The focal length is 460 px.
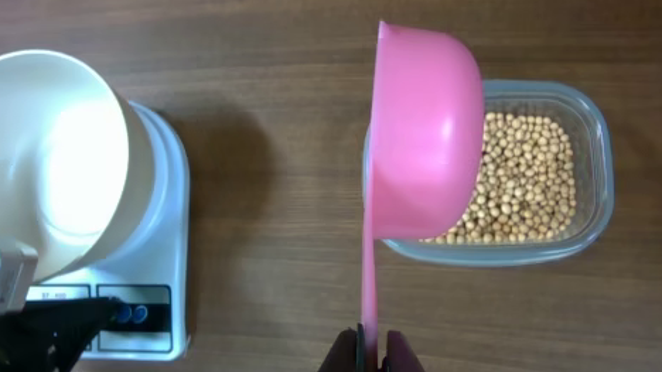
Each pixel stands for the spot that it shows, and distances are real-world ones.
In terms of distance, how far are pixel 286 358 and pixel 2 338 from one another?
188mm

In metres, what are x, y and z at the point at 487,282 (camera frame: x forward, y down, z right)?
(0.350, 0.075, 0.123)

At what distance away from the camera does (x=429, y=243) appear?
11.95 inches

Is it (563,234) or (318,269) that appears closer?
(563,234)

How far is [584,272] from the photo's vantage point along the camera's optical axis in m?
0.335

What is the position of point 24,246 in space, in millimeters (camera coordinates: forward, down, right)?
(307, 38, -193)

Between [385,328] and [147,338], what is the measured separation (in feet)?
0.637

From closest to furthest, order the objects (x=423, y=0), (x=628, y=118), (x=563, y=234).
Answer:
(x=563, y=234)
(x=628, y=118)
(x=423, y=0)

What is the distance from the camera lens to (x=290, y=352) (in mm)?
377

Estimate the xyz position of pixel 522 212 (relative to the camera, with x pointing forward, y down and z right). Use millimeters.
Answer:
(312, 19, 136)

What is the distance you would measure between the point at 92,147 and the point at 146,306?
137 mm

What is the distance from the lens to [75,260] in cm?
31.5

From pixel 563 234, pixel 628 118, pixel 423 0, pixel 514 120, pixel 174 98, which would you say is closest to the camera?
pixel 563 234

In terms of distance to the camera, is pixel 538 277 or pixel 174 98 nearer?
pixel 538 277

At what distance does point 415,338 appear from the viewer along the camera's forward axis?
35.6cm

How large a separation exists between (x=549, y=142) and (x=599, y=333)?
14.9cm

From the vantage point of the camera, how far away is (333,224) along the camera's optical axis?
1.261ft

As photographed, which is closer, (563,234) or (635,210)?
(563,234)

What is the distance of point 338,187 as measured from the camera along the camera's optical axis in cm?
38.8

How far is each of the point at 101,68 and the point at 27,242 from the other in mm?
174

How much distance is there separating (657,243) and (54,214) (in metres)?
0.481

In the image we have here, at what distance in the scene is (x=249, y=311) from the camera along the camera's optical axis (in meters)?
0.389

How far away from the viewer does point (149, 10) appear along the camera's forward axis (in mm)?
456
